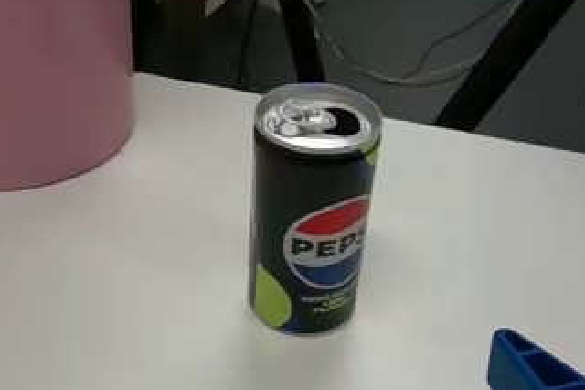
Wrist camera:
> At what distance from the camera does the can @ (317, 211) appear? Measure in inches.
11.3 in
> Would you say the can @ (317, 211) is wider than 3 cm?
yes
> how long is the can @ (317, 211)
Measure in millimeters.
114 mm
